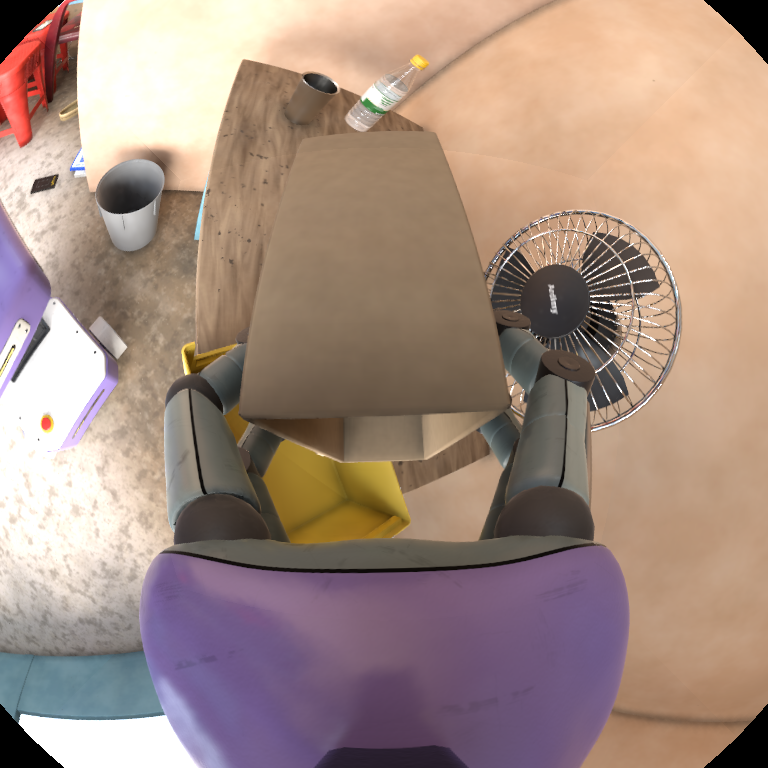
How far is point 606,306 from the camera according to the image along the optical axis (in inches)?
11.27

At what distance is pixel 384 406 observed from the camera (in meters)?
0.061

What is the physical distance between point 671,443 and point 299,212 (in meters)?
0.566

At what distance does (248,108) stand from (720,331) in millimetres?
854

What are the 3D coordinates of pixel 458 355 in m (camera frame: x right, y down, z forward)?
(0.016, -0.006, 0.065)

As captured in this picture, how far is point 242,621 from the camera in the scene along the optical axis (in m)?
0.024

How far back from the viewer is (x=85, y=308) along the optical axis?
2.117 ft

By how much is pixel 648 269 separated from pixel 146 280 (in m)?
1.286

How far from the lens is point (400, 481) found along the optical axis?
1.495 ft

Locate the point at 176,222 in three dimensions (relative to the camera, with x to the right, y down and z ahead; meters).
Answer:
(-0.810, -0.631, 0.861)

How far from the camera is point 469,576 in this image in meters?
0.030

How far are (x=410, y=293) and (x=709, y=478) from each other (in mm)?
573

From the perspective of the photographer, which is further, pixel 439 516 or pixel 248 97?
pixel 439 516

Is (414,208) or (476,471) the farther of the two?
(476,471)

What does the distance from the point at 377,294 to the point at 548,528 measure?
0.061 m

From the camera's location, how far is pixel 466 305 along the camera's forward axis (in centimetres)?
6.9

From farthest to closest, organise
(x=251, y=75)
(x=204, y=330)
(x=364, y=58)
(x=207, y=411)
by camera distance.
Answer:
(x=364, y=58) > (x=251, y=75) > (x=204, y=330) > (x=207, y=411)

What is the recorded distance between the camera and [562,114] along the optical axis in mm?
356

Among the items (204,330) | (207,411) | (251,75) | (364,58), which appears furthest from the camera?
(364,58)

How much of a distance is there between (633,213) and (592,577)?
0.581m

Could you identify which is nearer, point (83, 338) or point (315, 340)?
point (315, 340)

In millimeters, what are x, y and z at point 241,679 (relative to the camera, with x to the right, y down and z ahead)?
(-15, 31, 18)

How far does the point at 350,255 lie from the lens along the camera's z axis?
0.074 m
